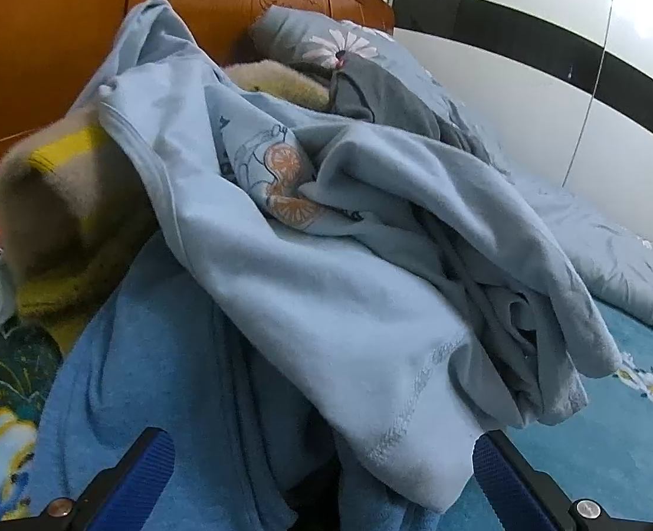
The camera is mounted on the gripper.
Prompt: how far away is the spot at <298, 296> from the deeper blue fleece garment at <173, 399>
It may not be in the frame, in which case answer 'skip'.
Response: approximately 2.4 in

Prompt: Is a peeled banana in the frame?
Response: no

Prompt: Give me the range from the camera to the spot at <170, 183>.
Response: approximately 5.2 in

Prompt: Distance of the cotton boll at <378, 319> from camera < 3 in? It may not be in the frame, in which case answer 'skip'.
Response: skip

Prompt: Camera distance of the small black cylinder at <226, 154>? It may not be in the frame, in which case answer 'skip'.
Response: skip

